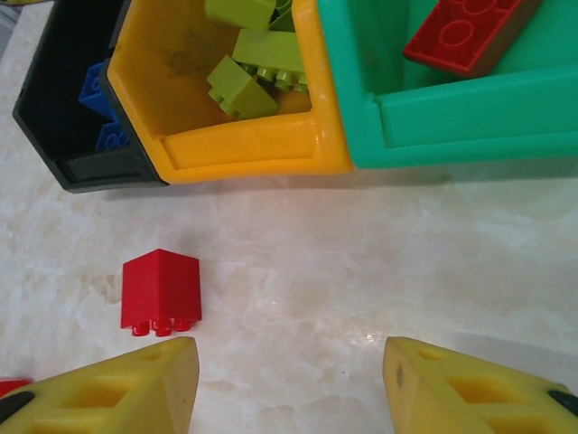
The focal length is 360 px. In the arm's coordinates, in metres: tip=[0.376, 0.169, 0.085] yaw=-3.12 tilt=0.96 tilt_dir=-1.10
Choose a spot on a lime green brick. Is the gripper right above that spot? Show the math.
Lime green brick: at (239, 95)
Where the gripper would land: (381, 357)
Gap right in the picture ≈ -0.054 m
Gap up in the picture ≈ 0.137 m
Picture right, in the arm's axes = (cos(yaw), sin(yaw)) = (cos(-3.12), sin(-3.12)) = (-1.000, -0.022)
Picture up, in the arm's axes = (-sin(yaw), cos(yaw)) = (0.022, -1.000)
Move = gap right × picture right + gap up × picture up = -0.054 × (-1.000, -0.022) + 0.137 × (0.022, -1.000) = (0.057, -0.136) m
Goal = tip + move = (0.376, 0.169) + (0.057, -0.136) = (0.433, 0.033) m
Length of the move = √(0.057² + (-0.136)²) = 0.147 m
Lined up (within 0.02 m)? 0.147 ≥ 0.02, so no
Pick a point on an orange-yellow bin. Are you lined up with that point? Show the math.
Orange-yellow bin: at (169, 47)
Where the gripper would land: (381, 357)
Gap right in the picture ≈ -0.087 m
Gap up in the picture ≈ 0.169 m
Picture right, in the arm's axes = (cos(yaw), sin(yaw)) = (cos(-3.12), sin(-3.12)) = (-1.000, -0.022)
Picture up, in the arm's axes = (-sin(yaw), cos(yaw)) = (0.022, -1.000)
Move = gap right × picture right + gap up × picture up = -0.087 × (-1.000, -0.022) + 0.169 × (0.022, -1.000) = (0.091, -0.167) m
Goal = tip + move = (0.376, 0.169) + (0.091, -0.167) = (0.467, 0.002) m
Length of the move = √(0.091² + (-0.167)²) = 0.190 m
Lined up (within 0.02 m)? 0.190 ≥ 0.02, so no
